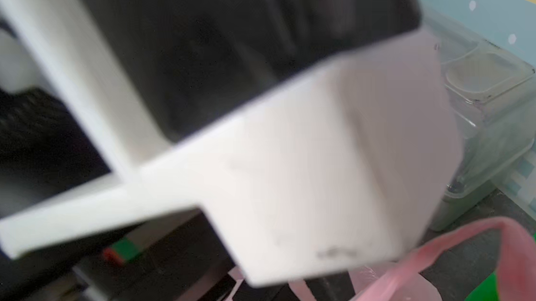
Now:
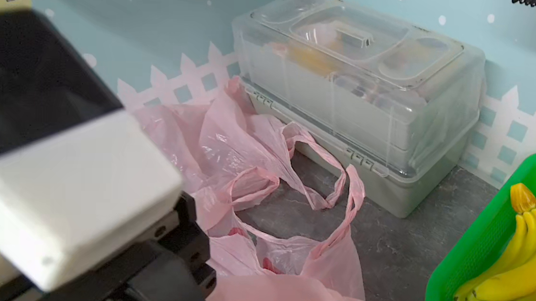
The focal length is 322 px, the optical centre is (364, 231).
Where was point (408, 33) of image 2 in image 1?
[479, 45]
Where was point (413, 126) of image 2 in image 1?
[472, 142]
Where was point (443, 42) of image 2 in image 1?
[514, 62]
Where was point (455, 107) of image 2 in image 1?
[515, 131]
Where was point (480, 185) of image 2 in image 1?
[518, 214]
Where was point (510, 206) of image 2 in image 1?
out of view
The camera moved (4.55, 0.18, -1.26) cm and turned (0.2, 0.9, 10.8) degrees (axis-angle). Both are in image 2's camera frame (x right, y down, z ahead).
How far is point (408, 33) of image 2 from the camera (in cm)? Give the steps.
Match in image 1: (479, 45)
Lens distortion: small, but non-square pixels can throw off triangulation
Depth ≈ 50.5 cm
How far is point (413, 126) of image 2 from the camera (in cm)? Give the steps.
Match in image 1: (472, 142)
Lens distortion: small, but non-square pixels can throw off triangulation
Depth ≈ 42.7 cm
